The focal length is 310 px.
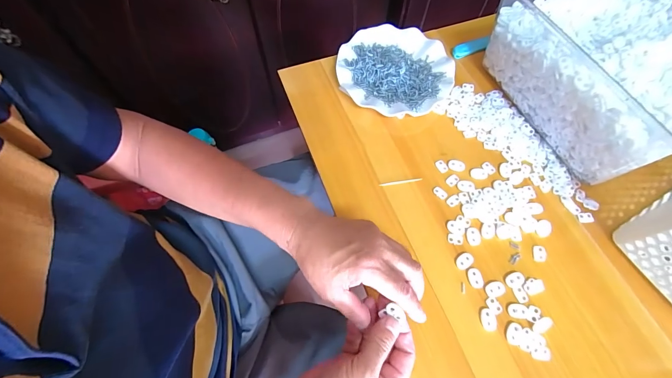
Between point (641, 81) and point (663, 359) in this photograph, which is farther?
point (641, 81)

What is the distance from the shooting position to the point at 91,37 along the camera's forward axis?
1.951 ft

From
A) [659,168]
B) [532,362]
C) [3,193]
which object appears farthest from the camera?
[659,168]

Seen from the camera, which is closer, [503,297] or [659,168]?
[503,297]

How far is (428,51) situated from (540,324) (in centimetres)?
42.7

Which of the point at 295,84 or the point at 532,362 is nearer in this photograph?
the point at 532,362

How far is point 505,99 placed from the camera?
0.500 metres

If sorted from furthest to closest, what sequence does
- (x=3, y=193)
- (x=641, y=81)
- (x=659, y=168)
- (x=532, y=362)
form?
1. (x=659, y=168)
2. (x=641, y=81)
3. (x=532, y=362)
4. (x=3, y=193)

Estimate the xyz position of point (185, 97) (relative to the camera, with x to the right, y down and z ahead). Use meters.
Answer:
(-0.371, -0.227, 0.774)

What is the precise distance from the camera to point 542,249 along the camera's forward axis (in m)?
0.395

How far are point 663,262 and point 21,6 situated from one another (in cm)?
95.6

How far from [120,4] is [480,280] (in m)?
0.736

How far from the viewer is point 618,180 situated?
449 mm

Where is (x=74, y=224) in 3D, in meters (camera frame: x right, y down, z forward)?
(-0.204, 0.027, 0.245)

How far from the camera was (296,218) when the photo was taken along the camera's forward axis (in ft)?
1.066

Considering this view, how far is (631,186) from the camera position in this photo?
443mm

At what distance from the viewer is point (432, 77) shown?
1.650 feet

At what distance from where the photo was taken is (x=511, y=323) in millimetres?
359

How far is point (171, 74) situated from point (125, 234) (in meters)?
0.536

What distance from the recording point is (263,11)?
0.677 metres

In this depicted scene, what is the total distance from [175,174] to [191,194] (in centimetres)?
2.8

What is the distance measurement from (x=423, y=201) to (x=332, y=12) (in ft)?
1.747

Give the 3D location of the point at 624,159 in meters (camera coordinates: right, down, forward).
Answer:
(0.331, -0.033, 0.360)
